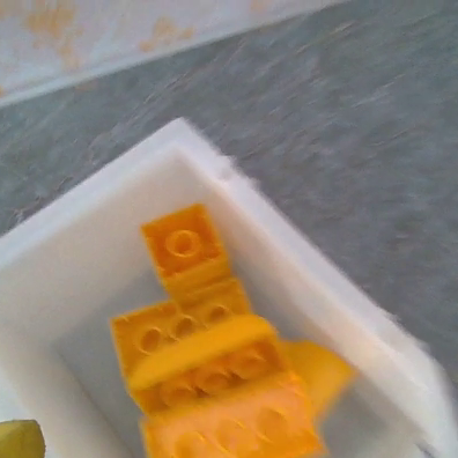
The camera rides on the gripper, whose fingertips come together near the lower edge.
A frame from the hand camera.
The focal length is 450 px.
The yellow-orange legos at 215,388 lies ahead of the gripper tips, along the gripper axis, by 78 mm.
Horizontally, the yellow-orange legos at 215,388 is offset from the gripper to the left.
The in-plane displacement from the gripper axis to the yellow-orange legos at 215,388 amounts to 24 mm to the left and 51 mm down.
